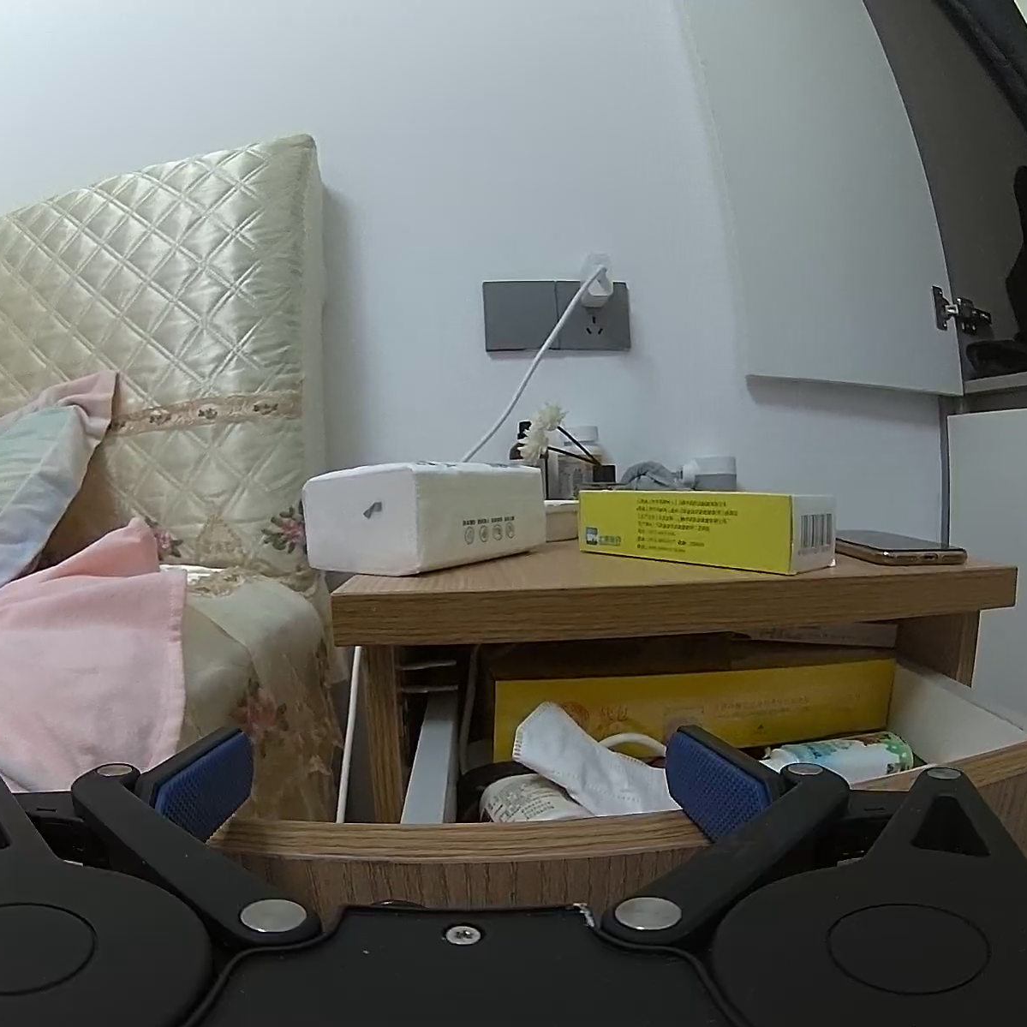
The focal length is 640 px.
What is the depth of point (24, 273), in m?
0.567
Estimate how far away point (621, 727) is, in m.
0.334
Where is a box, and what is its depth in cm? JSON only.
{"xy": [754, 531], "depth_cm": 30.1}
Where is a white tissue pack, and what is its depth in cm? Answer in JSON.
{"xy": [382, 520], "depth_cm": 33.5}
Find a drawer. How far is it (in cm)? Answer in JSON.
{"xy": [596, 863], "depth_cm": 12.9}
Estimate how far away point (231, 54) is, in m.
0.635
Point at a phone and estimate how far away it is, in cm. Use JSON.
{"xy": [873, 546], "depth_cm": 32.4}
